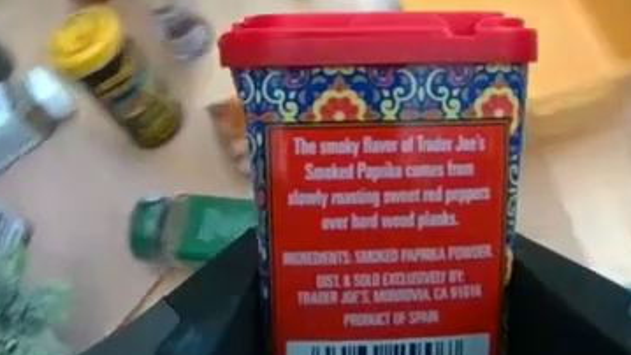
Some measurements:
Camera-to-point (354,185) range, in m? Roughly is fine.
0.08 metres.
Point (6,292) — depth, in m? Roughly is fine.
0.30 metres.
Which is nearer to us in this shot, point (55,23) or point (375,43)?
Point (375,43).
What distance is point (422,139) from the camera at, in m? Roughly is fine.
0.08 metres.
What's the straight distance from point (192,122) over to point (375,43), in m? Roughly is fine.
0.39 metres.
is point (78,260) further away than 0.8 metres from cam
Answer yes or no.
No.
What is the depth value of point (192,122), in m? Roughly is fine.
0.45 metres.
